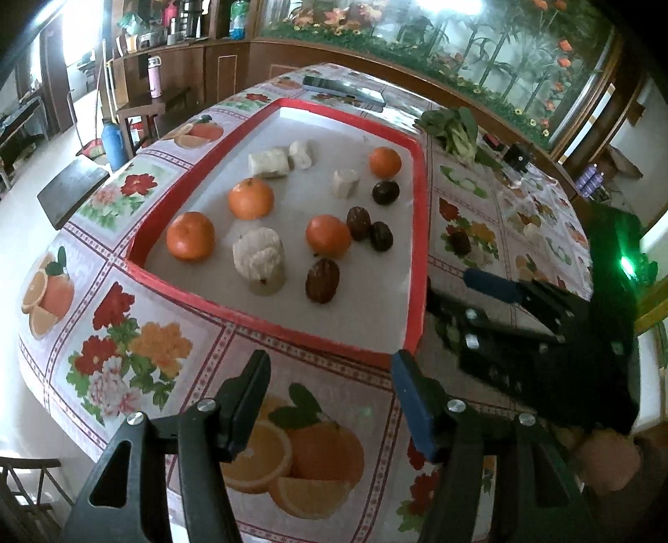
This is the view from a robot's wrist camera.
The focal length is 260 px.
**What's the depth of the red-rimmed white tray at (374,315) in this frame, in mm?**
Close to 179 millimeters.

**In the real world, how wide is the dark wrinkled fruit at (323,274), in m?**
About 0.020 meters.

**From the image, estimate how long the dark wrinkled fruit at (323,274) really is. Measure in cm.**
3.0 centimeters.

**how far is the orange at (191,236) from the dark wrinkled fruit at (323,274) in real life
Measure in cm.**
Roughly 9.0 centimeters in a straight line.

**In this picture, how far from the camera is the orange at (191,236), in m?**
The depth is 0.145 meters.

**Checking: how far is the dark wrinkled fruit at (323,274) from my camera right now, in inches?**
Estimated at 6.5 inches.

